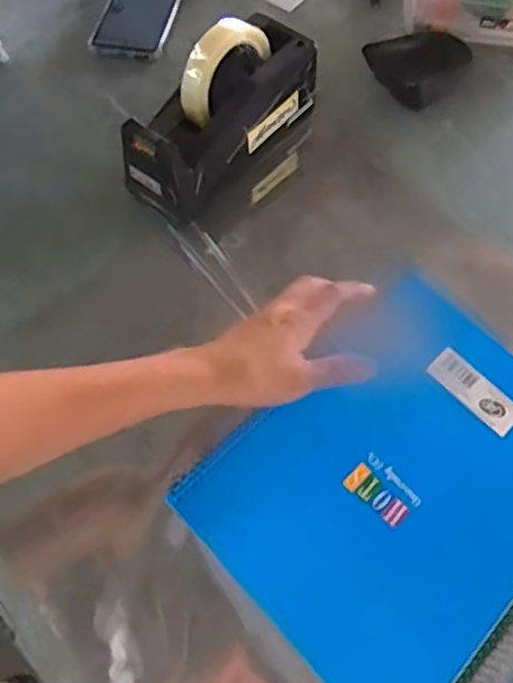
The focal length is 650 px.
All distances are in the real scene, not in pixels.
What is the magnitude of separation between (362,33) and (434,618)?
0.629 metres

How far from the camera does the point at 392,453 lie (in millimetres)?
451

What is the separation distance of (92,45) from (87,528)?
0.506 meters

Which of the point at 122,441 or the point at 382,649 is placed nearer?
the point at 382,649

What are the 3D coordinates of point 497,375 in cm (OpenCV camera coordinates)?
(18.0, 2.5, 47.4)

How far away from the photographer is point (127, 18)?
2.425 feet

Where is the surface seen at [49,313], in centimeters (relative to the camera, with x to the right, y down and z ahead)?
(-18.9, -2.9, 62.8)

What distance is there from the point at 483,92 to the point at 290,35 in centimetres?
22.6

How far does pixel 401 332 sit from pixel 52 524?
14.15 inches

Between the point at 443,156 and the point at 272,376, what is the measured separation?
0.337 metres

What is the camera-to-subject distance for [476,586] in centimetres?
41.3

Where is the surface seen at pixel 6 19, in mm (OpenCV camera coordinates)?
(-274, -356, 718)

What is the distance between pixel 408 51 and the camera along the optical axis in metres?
0.680

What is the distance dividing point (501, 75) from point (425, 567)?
1.752 ft

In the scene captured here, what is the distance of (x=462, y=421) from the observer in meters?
0.460

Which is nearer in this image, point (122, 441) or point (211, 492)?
point (211, 492)

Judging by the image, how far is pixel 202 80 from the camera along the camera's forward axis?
0.560 metres

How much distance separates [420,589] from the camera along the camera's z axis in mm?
418

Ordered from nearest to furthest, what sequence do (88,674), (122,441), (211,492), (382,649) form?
(382,649), (211,492), (88,674), (122,441)

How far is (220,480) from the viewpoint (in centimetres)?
45.2

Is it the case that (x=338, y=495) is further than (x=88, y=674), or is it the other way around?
(x=88, y=674)

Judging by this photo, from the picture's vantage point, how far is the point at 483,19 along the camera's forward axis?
0.684m

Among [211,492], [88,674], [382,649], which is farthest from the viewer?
[88,674]
